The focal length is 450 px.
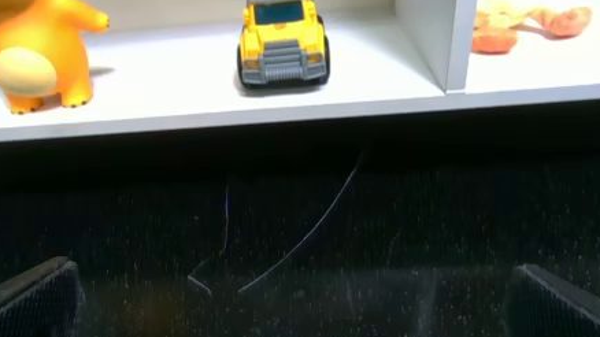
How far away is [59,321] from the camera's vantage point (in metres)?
0.091

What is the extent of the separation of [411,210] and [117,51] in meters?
0.302

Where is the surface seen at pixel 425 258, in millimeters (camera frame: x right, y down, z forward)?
(84, 60, 309)

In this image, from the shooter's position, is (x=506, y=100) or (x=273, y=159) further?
(x=273, y=159)

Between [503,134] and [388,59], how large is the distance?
0.505 feet

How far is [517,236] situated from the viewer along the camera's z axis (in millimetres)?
320

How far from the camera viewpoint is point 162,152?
0.438 metres

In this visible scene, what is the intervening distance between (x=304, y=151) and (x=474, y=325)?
8.39 inches

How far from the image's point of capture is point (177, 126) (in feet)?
0.982

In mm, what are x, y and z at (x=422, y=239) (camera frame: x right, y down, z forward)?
(86, 50, 323)

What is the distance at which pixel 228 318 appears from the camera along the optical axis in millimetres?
275

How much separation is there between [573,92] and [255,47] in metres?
0.209

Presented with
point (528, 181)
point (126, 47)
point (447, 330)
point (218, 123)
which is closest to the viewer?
point (447, 330)

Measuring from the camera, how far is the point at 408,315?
0.272m

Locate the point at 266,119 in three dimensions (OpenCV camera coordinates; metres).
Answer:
(-0.023, -0.033, 0.299)

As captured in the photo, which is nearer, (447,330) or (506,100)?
(447,330)

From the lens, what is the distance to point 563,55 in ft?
1.091

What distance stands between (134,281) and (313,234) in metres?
0.131

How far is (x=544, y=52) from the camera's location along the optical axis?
337mm

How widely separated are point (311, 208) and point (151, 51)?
0.208 m

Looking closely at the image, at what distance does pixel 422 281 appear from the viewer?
292 mm

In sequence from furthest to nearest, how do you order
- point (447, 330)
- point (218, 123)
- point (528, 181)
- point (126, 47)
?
1. point (126, 47)
2. point (528, 181)
3. point (218, 123)
4. point (447, 330)

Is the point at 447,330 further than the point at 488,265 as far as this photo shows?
No
